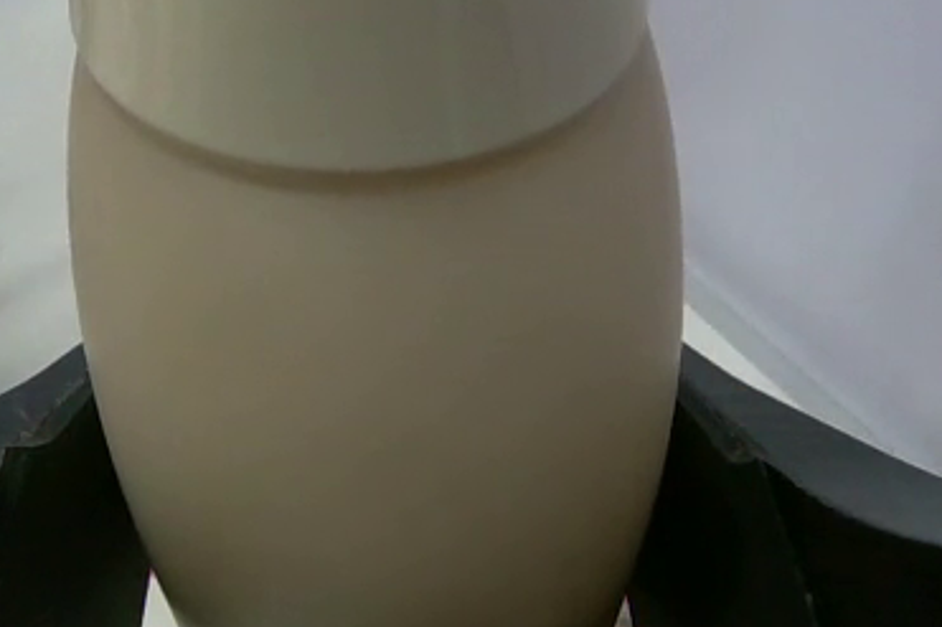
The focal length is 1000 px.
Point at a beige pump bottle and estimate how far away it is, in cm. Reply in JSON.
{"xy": [377, 194], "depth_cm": 6.7}
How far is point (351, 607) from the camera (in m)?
0.09
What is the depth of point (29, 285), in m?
0.64
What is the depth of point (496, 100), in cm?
6.5
